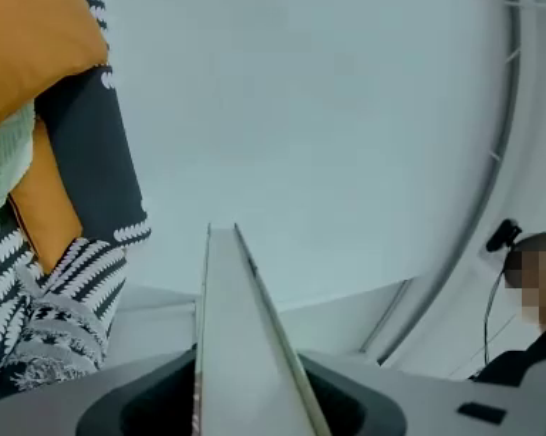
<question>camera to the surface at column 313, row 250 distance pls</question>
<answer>99.9 centimetres</answer>
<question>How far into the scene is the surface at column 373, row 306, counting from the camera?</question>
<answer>177.1 centimetres</answer>
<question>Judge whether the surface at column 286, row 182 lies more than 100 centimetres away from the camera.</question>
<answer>no</answer>
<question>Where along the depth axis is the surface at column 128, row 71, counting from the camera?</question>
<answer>47.5 centimetres</answer>
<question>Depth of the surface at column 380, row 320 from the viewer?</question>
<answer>198.4 centimetres</answer>
